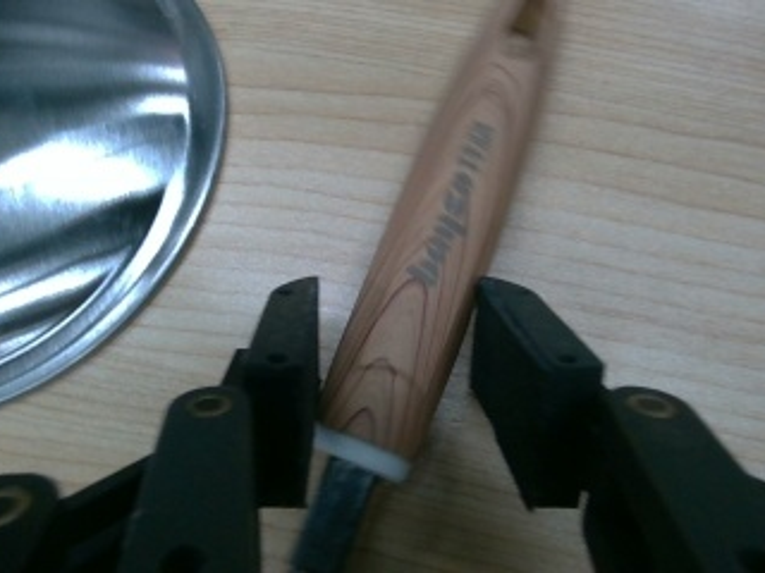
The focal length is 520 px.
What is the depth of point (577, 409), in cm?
6.9
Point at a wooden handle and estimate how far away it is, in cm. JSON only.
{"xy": [402, 335], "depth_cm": 8.3}
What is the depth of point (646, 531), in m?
0.052
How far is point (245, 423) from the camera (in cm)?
6.3
